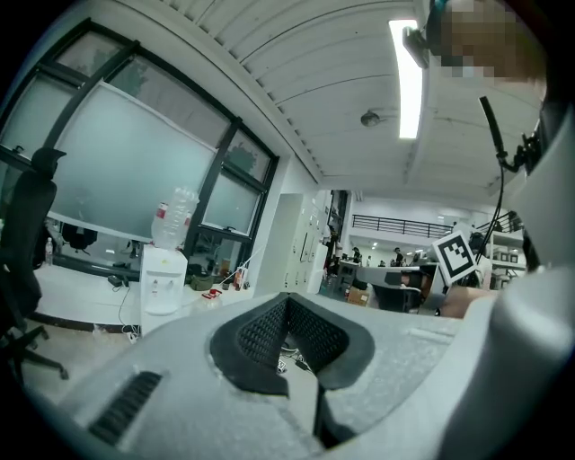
Compute the depth of point column 322, row 111 in camera coordinates. -> approximately 1.51 m
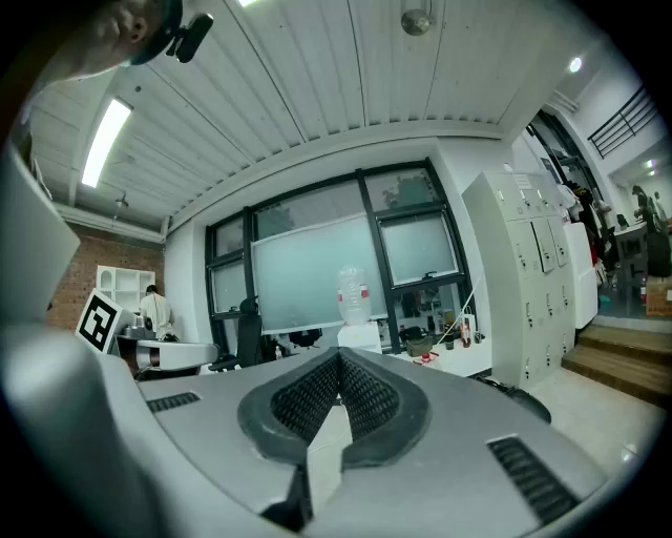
Compute the depth of point column 251, row 210 in camera coordinates. -> approximately 2.16 m
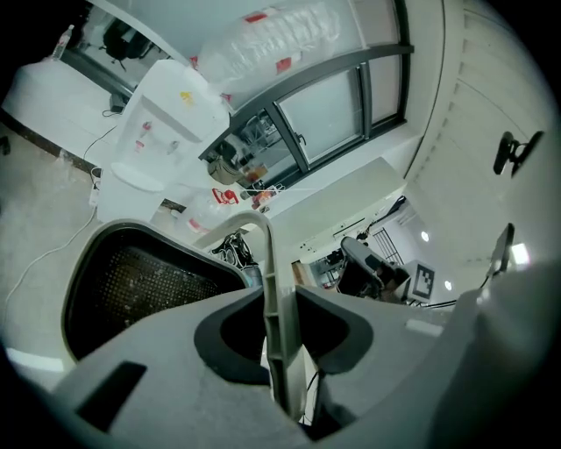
Compute the depth of point column 360, row 181 in camera coordinates. -> approximately 1.19 m
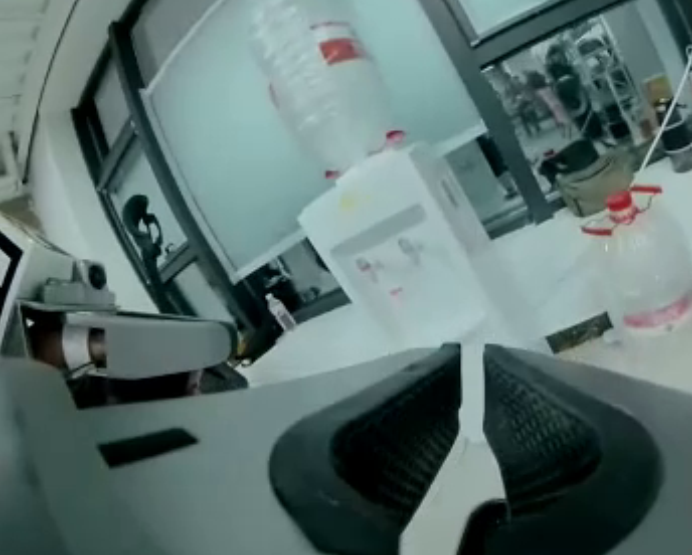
Compute the depth of point column 280, row 284 in camera coordinates. -> approximately 1.87 m
